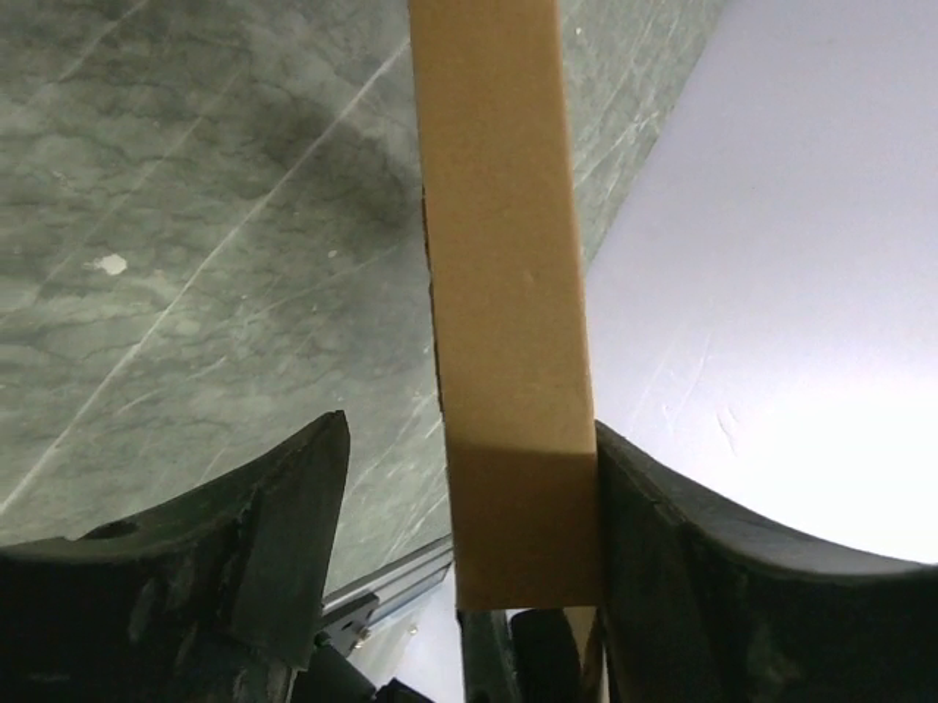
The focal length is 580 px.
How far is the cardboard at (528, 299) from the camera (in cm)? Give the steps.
True size ≈ 3.0 cm
Edge pixels: (434, 308), (581, 295)
Apparent size = √((581 - 434)² + (308 - 295)²) = 148 px
Depth = focal length × true size / apparent size = 580 × 3.0 / 148 = 11.8 cm
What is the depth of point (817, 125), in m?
0.574
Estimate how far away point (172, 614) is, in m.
0.062
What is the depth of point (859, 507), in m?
0.537
